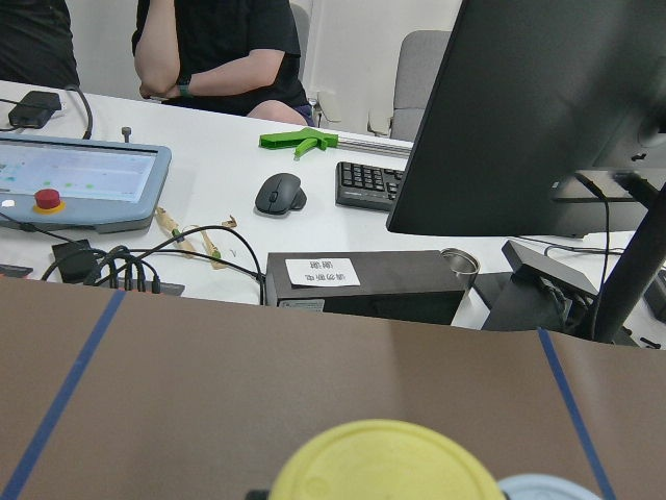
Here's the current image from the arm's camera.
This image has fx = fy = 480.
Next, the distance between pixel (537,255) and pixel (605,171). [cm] 18 cm.
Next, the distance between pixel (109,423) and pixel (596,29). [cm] 50 cm.
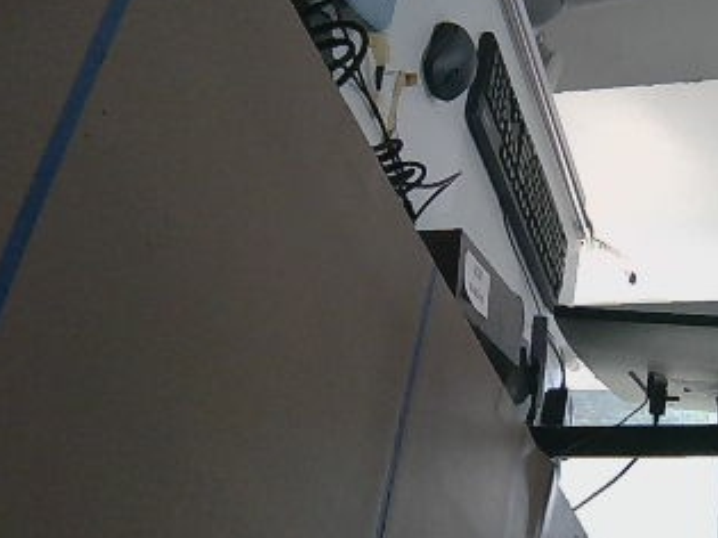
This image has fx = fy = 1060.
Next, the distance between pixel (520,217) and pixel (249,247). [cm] 87 cm.
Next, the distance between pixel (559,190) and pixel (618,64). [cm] 89 cm.
